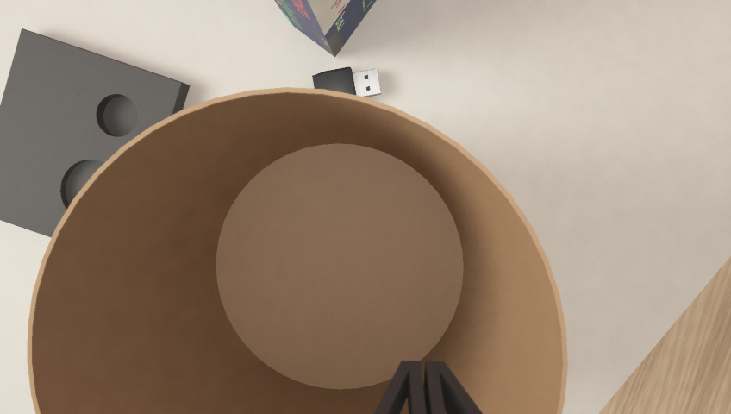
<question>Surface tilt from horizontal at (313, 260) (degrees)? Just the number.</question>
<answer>0</answer>
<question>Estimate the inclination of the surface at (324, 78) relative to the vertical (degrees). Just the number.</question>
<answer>87</answer>
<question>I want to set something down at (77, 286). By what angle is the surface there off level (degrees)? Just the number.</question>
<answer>89</answer>
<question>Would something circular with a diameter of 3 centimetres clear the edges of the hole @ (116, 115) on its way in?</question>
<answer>No</answer>
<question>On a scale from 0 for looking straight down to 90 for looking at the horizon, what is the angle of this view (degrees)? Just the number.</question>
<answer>5</answer>
